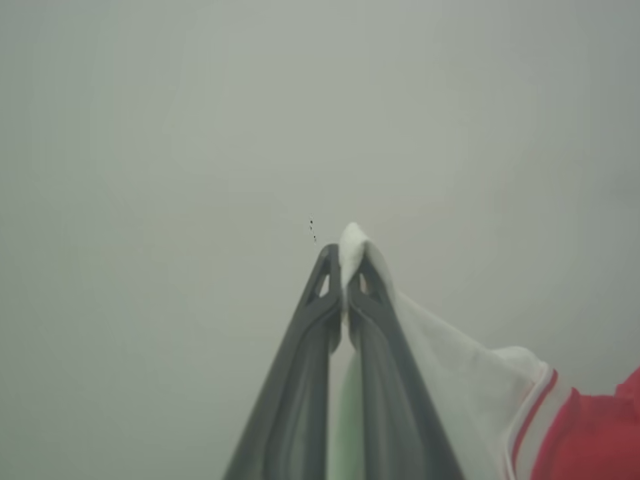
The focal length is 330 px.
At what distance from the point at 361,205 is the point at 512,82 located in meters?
0.412

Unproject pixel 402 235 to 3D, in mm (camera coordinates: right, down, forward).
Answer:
(144, -9, 556)

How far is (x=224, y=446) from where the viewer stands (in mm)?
501

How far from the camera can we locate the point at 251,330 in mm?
523

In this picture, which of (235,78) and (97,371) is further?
(235,78)

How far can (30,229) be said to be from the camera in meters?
0.518

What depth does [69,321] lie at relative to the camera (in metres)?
0.510

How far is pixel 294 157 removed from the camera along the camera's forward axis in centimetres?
55.7

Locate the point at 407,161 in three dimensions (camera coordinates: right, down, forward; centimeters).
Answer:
(15.8, -14.4, 57.2)

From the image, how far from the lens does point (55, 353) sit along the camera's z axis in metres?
0.504

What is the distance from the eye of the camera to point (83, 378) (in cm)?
50.3

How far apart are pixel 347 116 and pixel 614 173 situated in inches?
22.26

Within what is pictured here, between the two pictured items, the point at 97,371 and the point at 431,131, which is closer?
the point at 97,371

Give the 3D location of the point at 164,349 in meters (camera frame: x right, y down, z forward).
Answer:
(-0.231, 0.164, 0.513)

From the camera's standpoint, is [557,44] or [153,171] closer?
[153,171]

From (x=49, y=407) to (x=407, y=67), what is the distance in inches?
31.52

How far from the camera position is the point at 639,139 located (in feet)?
1.794

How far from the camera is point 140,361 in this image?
510 mm

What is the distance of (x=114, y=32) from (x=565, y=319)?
0.926 meters

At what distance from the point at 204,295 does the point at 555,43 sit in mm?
832

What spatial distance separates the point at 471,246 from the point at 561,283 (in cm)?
19.4
